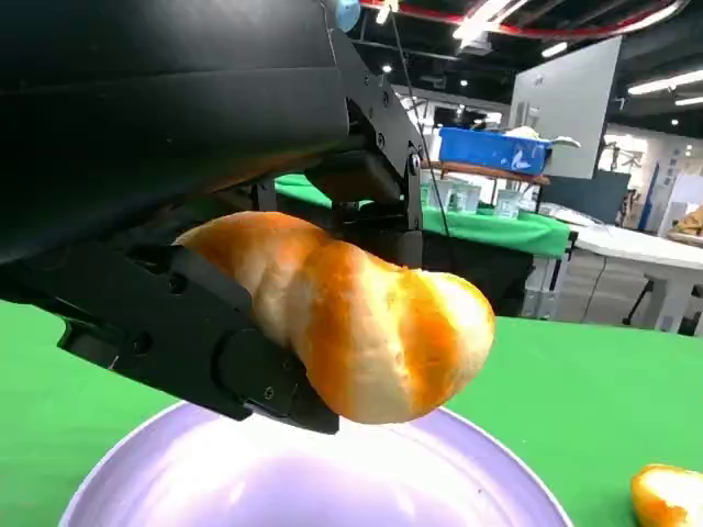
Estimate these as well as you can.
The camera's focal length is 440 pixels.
Q: I need to know: is the plate at (320, 483) over 16 centimetres from the camera? True or false?
A: True
Q: Estimate how far from the lens the surface at (576, 131) is.
A: 115.8 centimetres
Q: Tell me how far into the scene the surface at (108, 305) sits, measured from the camera.
A: 7.4 centimetres
Q: What depth would a depth sensor at the camera report for the surface at (508, 413)?
A: 30.5 centimetres
